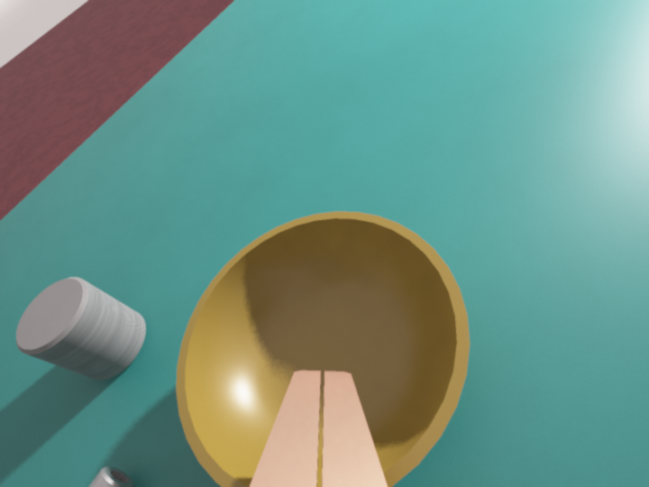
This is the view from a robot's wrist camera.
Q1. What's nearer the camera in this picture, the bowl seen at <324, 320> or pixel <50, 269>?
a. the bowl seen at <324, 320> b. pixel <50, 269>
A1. a. the bowl seen at <324, 320>

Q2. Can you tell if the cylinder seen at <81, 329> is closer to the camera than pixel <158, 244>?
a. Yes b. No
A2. a. Yes

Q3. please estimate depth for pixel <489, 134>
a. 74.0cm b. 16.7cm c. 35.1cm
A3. b. 16.7cm

